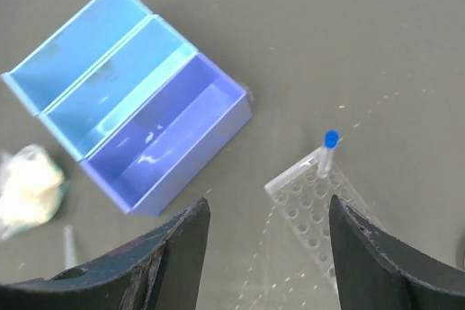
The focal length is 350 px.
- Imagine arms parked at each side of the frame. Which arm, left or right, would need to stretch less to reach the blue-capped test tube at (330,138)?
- right
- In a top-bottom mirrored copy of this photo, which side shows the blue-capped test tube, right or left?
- right
